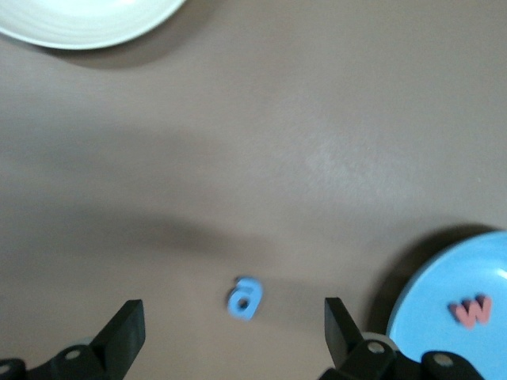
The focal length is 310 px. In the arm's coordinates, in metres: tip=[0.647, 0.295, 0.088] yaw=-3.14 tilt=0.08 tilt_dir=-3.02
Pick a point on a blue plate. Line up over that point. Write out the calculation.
Blue plate: pixel (459, 298)
Spot straight below the gripper: (232, 251)
Offset right in the image ≈ 0.204 m
Offset up in the image ≈ -0.050 m
Image right, in the arm's axes = (cos(yaw), sin(yaw)) = (cos(-3.14), sin(-3.14)) = (-1.000, -0.002)
Image up, in the arm's axes = (-sin(yaw), cos(yaw)) = (0.002, -1.000)
Move = offset right × image right + offset up × image up = 0.204 × (-1.000, -0.002) + (-0.050) × (0.002, -1.000) = (-0.204, 0.050) m
Target = tip + move = (0.647, 0.295) + (-0.204, 0.050) = (0.443, 0.345) m
Distance to move = √((-0.204)² + 0.050²) = 0.210 m
Lined up already (within 0.02 m)? 0.210 ≥ 0.02, so no
